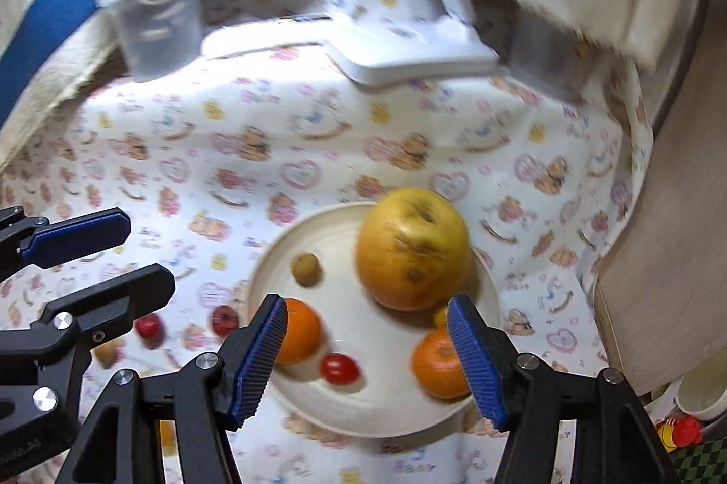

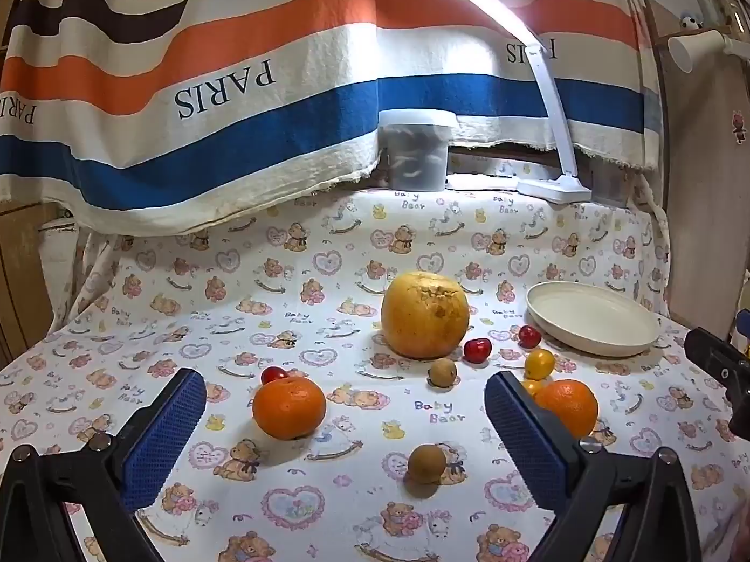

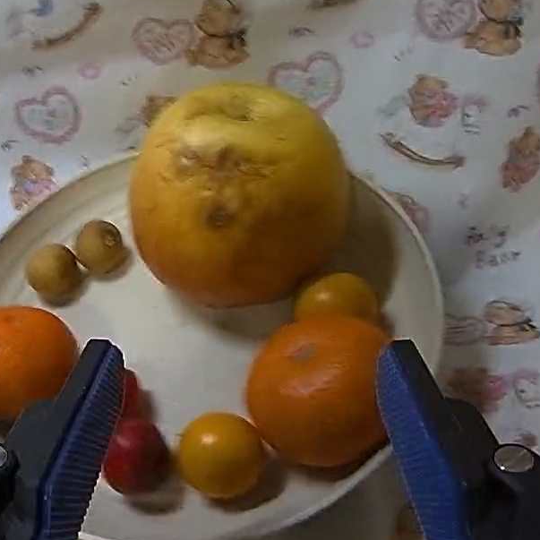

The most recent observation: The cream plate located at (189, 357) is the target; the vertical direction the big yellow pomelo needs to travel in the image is down.
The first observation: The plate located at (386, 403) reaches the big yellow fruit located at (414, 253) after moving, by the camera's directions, 1.6cm to the right, 10.6cm up and 0.4cm forward.
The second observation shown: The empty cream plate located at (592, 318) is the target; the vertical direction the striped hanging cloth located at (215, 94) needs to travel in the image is down.
